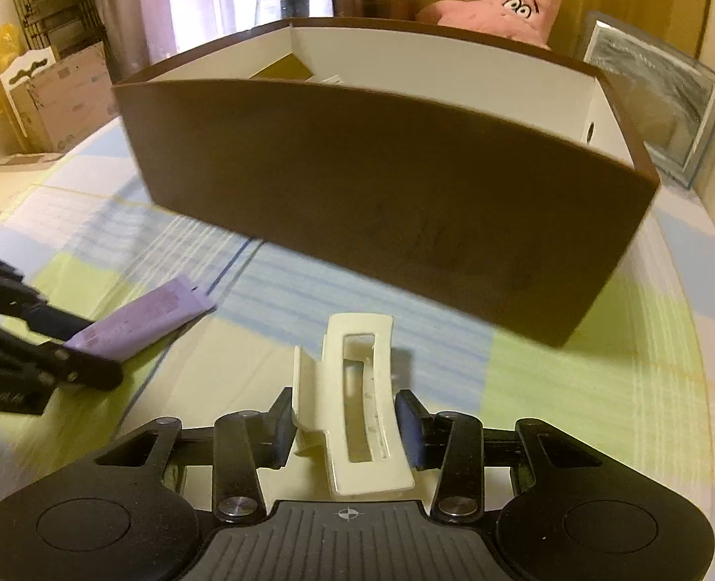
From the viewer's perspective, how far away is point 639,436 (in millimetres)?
155

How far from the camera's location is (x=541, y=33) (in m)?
0.346

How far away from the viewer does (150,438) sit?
7.6cm

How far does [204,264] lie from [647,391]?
0.991ft

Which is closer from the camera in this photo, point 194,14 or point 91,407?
point 91,407

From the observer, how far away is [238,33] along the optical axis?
0.982ft

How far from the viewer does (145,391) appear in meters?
0.177

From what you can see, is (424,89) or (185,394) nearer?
(185,394)

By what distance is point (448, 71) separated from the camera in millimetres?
327

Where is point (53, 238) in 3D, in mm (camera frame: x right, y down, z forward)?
(-286, -54, 267)

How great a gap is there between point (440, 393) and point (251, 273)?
0.138m

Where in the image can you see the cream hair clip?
[356,408]

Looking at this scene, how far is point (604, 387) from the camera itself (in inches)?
6.99

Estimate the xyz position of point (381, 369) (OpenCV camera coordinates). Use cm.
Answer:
(0.9, 2.9, 13.6)

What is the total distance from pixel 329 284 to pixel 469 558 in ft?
0.635

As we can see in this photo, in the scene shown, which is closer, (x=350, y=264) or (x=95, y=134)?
(x=350, y=264)

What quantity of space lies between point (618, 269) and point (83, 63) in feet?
6.109

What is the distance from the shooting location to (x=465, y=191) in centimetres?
15.5
